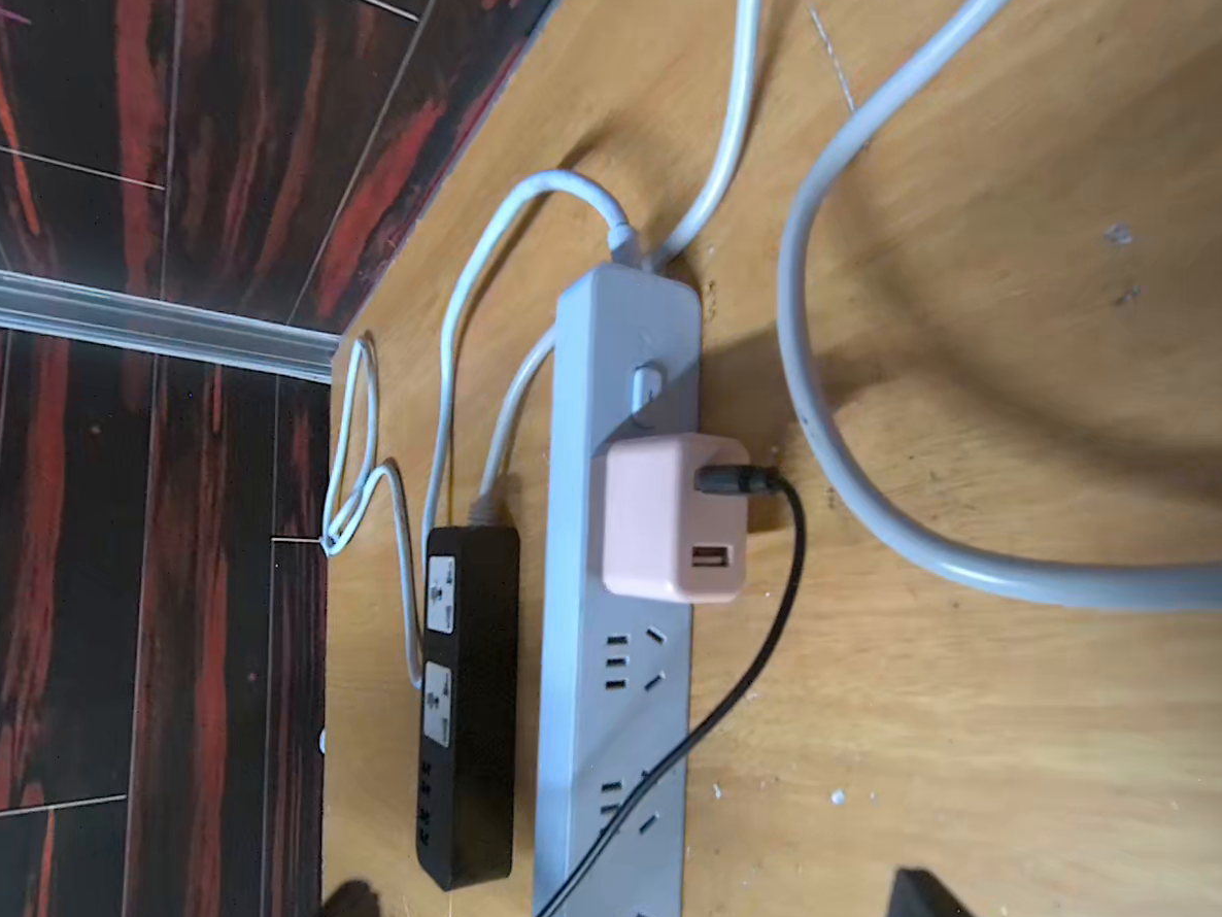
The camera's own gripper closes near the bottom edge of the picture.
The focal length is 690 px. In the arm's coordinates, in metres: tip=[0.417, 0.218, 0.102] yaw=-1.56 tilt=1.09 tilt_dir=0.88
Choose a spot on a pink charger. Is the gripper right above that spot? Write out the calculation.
Pink charger: at (672, 524)
Spot straight below the gripper: (985, 814)
Offset right in the picture: about -0.050 m
Offset up in the picture: about 0.060 m
Picture right, in the arm's axes = (cos(yaw), sin(yaw)) = (cos(-1.56), sin(-1.56)) = (0.011, -1.000)
Picture up, in the arm's axes = (-sin(yaw), cos(yaw)) = (1.000, 0.011)
Move = offset right * picture right + offset up * picture up = -0.050 * (0.011, -1.000) + 0.060 * (1.000, 0.011) = (0.059, 0.051) m
Goal = tip + move = (0.417, 0.218) + (0.059, 0.051) = (0.476, 0.269) m
Distance to move = sqrt(0.059^2 + 0.051^2) = 0.078 m
Lined up (within 0.02 m)? 0.078 >= 0.02, so no
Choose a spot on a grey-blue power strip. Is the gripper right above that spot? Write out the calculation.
Grey-blue power strip: at (612, 676)
Spot straight below the gripper: (985, 814)
Offset right in the picture: about -0.090 m
Offset up in the picture: about 0.023 m
Picture right, in the arm's axes = (cos(yaw), sin(yaw)) = (cos(-1.56), sin(-1.56)) = (0.011, -1.000)
Picture up, in the arm's axes = (-sin(yaw), cos(yaw)) = (1.000, 0.011)
Move = offset right * picture right + offset up * picture up = -0.090 * (0.011, -1.000) + 0.023 * (1.000, 0.011) = (0.022, 0.090) m
Goal = tip + move = (0.417, 0.218) + (0.022, 0.090) = (0.439, 0.308) m
Distance to move = sqrt(0.022^2 + 0.090^2) = 0.093 m
Lined up (within 0.02 m)? 0.093 >= 0.02, so no
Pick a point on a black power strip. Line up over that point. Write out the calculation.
Black power strip: at (465, 699)
Spot straight below the gripper: (985, 814)
Offset right in the picture: about -0.225 m
Offset up in the picture: about 0.005 m
Picture right, in the arm's axes = (cos(yaw), sin(yaw)) = (cos(-1.56), sin(-1.56)) = (0.011, -1.000)
Picture up, in the arm's axes = (-sin(yaw), cos(yaw)) = (1.000, 0.011)
Move = offset right * picture right + offset up * picture up = -0.225 * (0.011, -1.000) + 0.005 * (1.000, 0.011) = (0.003, 0.225) m
Goal = tip + move = (0.417, 0.218) + (0.003, 0.225) = (0.420, 0.443) m
Distance to move = sqrt(0.003^2 + 0.225^2) = 0.225 m
Lined up already (within 0.02 m)? 0.225 >= 0.02, so no
